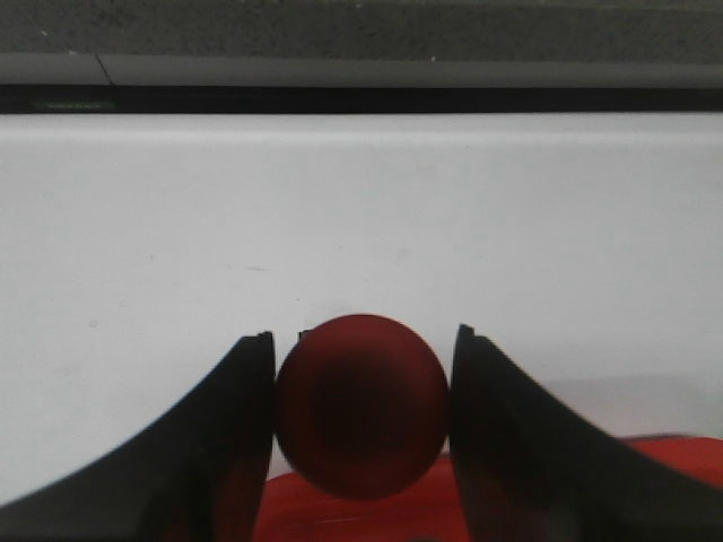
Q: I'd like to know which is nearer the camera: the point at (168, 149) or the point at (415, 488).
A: The point at (415, 488)
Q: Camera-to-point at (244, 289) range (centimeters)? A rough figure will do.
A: 29 centimetres
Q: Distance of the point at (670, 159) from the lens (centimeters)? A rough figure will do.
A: 34 centimetres
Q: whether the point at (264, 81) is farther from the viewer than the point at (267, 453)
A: Yes
